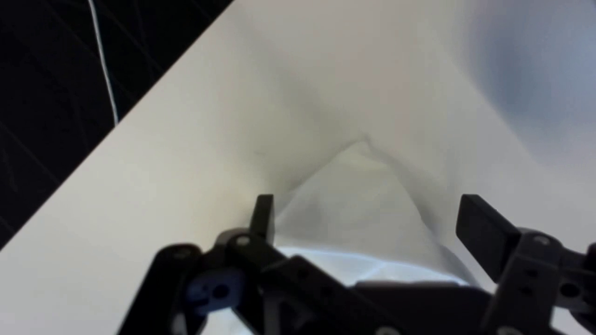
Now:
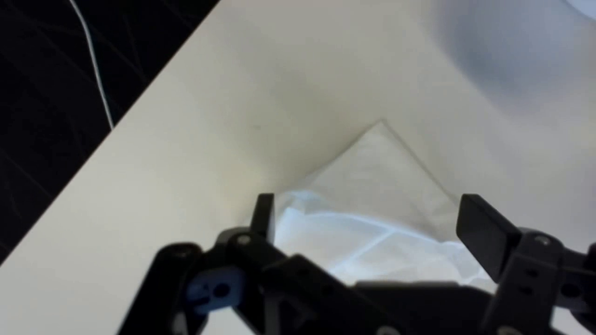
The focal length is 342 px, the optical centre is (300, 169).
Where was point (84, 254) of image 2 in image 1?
[64, 275]
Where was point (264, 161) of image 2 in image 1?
[266, 189]
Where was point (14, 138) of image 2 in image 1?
[14, 111]
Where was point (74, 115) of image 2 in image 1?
[76, 92]
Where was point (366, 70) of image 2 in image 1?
[387, 97]
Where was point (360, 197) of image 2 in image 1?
[369, 235]
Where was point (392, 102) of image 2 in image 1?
[413, 134]
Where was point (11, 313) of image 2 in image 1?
out of view
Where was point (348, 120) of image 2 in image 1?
[362, 151]
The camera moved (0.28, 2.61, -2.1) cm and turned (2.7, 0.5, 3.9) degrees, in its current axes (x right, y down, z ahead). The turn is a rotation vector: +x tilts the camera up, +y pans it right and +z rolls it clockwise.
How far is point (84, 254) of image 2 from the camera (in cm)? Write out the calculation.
In image 1: (64, 275)
Lens distortion: small
Corrected for the turn = (64, 275) rotated by (-2.7, -0.5, -3.9) degrees = (64, 310)
Shift in y = 310 - 254 = 56 px
Pixels from centre = 310 - 169 = 141 px
Depth = (focal length * move down - pixels from centre * move ahead) / shift = (342 * 2.61 - 141 * (-2.1)) / 56 = (892.62 - (-296.1)) / 56 = 1188.72 / 56 = 21.2 cm
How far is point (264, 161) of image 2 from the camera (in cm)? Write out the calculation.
In image 1: (266, 189)
Lens distortion: small
Corrected for the turn = (266, 189) rotated by (-2.7, -0.5, -3.9) degrees = (265, 208)
Shift in y = 208 - 161 = 47 px
Pixels from centre = 208 - 169 = 39 px
Depth = (focal length * move down - pixels from centre * move ahead) / shift = (342 * 2.61 - 39 * (-2.1)) / 47 = (892.62 - (-81.9)) / 47 = 974.52 / 47 = 20.7 cm
